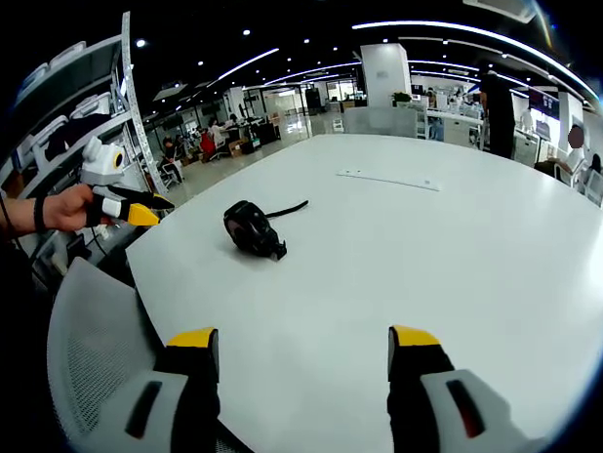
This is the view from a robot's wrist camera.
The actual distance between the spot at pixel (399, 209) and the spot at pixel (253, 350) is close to thirty-seven centimetres.
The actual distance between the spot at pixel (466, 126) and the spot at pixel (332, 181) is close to two hundred ninety-one centimetres.
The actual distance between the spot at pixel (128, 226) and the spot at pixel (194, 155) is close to five hundred eleven centimetres.
